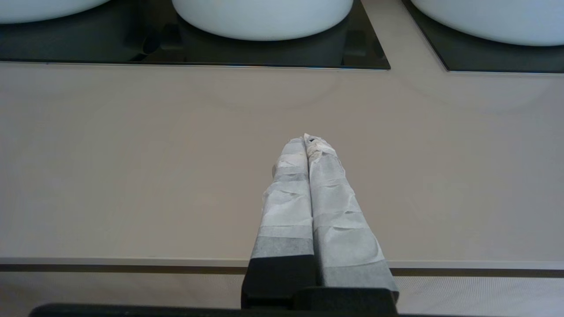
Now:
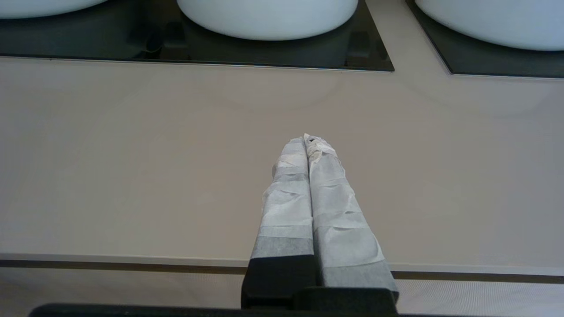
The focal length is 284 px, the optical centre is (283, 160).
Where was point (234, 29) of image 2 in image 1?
[230, 30]
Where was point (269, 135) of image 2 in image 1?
[266, 136]
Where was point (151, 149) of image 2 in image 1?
[148, 151]
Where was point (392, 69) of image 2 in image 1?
[388, 67]
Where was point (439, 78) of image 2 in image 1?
[436, 75]
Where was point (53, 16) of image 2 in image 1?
[50, 21]
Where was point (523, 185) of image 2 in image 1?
[521, 180]
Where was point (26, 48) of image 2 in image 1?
[22, 53]
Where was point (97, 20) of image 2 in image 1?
[93, 24]
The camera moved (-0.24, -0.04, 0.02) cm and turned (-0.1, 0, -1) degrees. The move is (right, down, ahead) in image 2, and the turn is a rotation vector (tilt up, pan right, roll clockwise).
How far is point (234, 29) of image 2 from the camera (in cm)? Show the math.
Same point in image 1: (230, 30)
Lens distortion: small
Corrected for the turn = (230, 30) rotated by (0.1, 0, 1) degrees = (232, 28)
Parallax in x = 232 - 234 = -2 px, too small to triangulate
Depth by eye ≈ 40.3 cm
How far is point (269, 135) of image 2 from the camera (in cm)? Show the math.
Same point in image 1: (266, 136)
Lens distortion: small
Corrected for the turn = (266, 136) rotated by (0.1, 0, 1) degrees = (266, 135)
Parallax in x = 266 - 269 = -3 px, too small to triangulate
Depth by eye ≈ 30.8 cm
